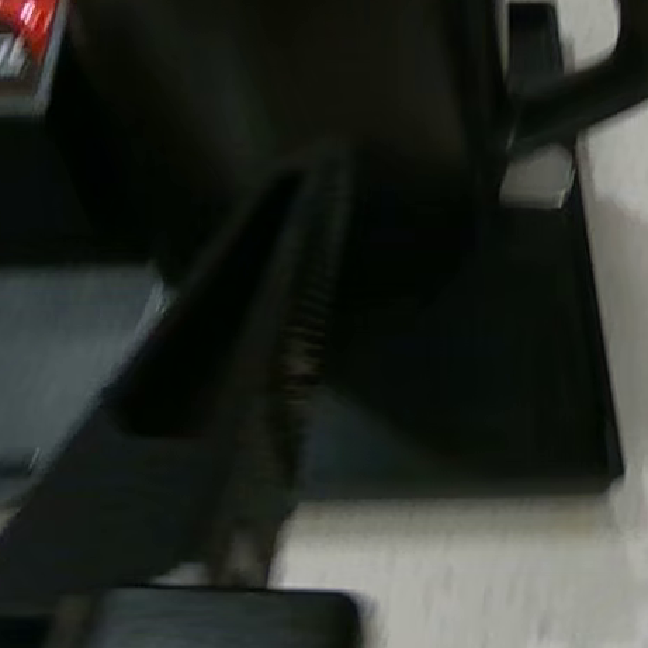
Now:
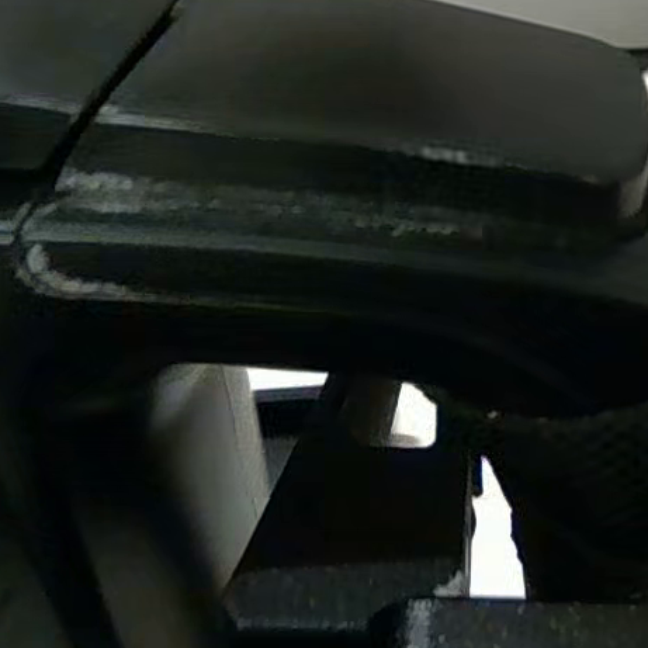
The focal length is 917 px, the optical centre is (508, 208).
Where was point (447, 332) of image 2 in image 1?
out of view
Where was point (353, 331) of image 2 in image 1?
out of view
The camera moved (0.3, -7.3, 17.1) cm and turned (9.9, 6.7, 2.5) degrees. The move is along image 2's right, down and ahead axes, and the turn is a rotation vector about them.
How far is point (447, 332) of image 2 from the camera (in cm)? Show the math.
In image 1: out of view, so can't triangulate
Estimated depth ~ 6.7 cm
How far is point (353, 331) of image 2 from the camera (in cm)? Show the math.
In image 1: out of view, so can't triangulate
Estimated depth ~ 6.6 cm
